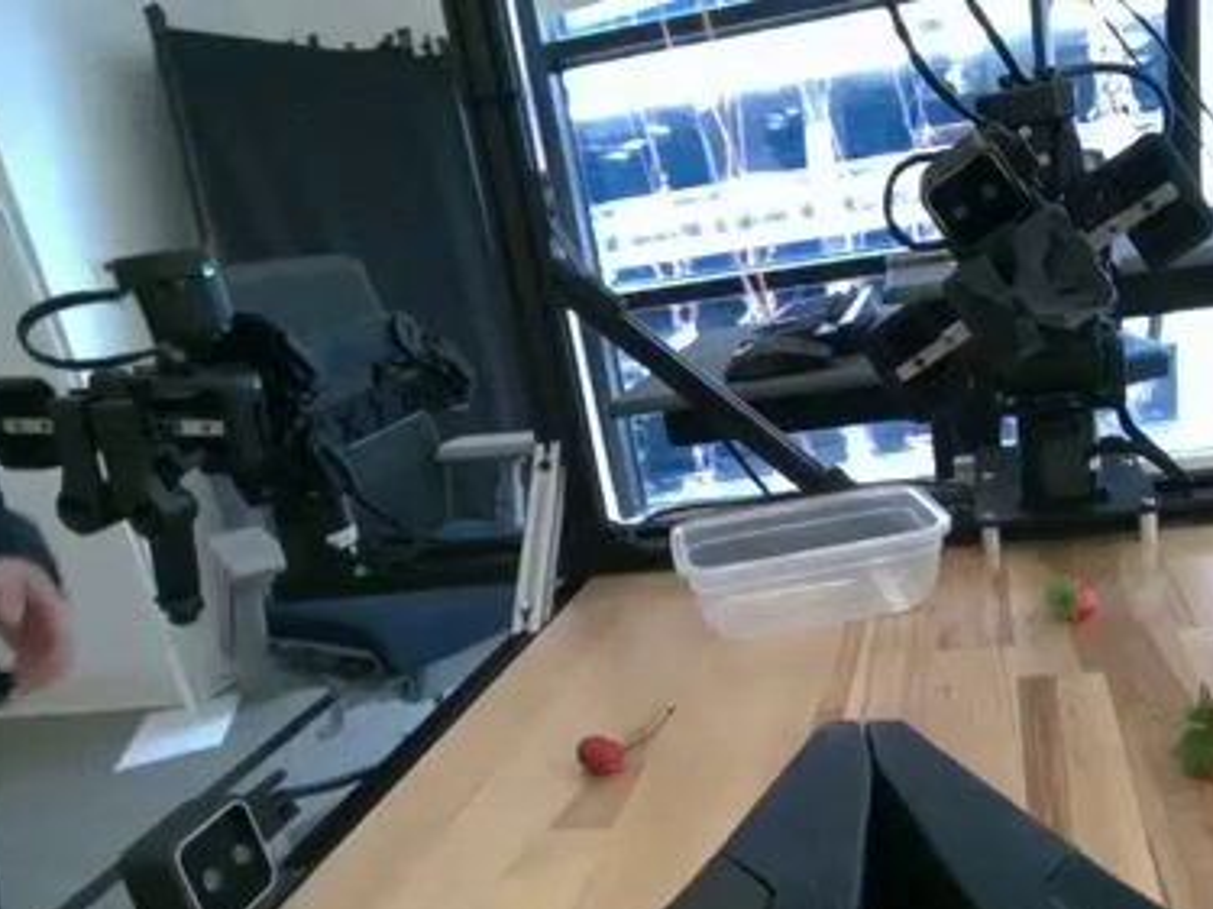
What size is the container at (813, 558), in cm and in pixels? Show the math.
Real size ≈ 15.5 cm
Edges: (690, 585), (941, 539)
Size in the image = √((941 - 690)² + (585 - 539)²) = 255 px
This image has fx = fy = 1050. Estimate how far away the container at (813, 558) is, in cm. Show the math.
Distance = focal length · real size / size in the image = 1050 · 15.5 / 255 = 63.8 cm
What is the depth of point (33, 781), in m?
2.112
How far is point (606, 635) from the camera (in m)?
0.683
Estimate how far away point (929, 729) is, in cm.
51.0
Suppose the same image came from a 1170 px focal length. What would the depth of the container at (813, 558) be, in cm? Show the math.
Distance = focal length · real size / size in the image = 1170 · 15.5 / 255 = 71.1 cm
